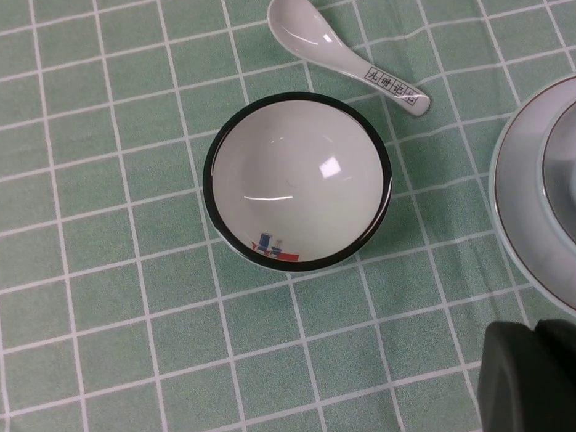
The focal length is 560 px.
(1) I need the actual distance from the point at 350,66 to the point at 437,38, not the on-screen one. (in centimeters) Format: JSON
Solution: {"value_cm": 6.8}
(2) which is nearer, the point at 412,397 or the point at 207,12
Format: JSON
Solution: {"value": "point at 412,397"}
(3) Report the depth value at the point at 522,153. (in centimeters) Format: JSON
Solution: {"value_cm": 36.8}
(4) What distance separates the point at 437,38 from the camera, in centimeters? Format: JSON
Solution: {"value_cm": 40.7}
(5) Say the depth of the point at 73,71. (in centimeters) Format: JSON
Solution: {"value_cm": 41.9}
